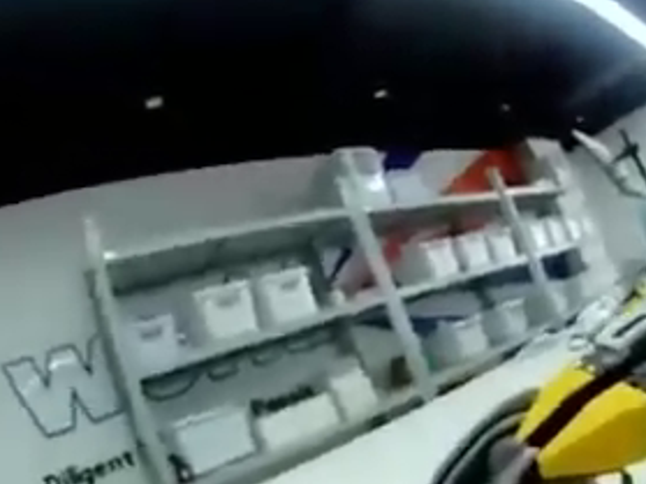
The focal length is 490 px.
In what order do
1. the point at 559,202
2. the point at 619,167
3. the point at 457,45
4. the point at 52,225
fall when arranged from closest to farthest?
the point at 619,167 → the point at 52,225 → the point at 457,45 → the point at 559,202

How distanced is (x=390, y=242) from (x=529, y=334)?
127.0cm

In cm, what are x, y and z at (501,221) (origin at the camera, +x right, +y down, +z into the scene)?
(164.7, -23.2, 439.2)

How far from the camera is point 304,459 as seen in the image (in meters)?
2.65

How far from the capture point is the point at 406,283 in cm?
326.4

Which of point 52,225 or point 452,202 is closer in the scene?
point 52,225

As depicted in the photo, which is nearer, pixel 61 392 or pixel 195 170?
pixel 61 392

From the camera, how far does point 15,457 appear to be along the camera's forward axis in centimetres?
201.9

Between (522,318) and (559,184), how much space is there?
1.92 metres

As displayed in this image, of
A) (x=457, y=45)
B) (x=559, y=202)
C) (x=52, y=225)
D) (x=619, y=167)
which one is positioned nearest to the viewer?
(x=619, y=167)

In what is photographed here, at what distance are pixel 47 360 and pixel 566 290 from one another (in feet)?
13.03

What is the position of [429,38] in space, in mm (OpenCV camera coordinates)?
(690, -1431, 3145)

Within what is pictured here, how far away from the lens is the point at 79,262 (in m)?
2.67

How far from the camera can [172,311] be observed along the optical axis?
2780 mm

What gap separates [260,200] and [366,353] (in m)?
1.30

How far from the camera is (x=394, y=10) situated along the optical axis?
279.8 centimetres

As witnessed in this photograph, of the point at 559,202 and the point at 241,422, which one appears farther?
the point at 559,202

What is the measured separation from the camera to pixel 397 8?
279.4 centimetres

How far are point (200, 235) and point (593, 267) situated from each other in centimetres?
388.3

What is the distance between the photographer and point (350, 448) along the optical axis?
1.08 m

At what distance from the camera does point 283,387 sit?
115.08 inches

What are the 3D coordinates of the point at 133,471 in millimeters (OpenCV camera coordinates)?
(-1048, 1170, 2286)

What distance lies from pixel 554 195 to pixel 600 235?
1.14m
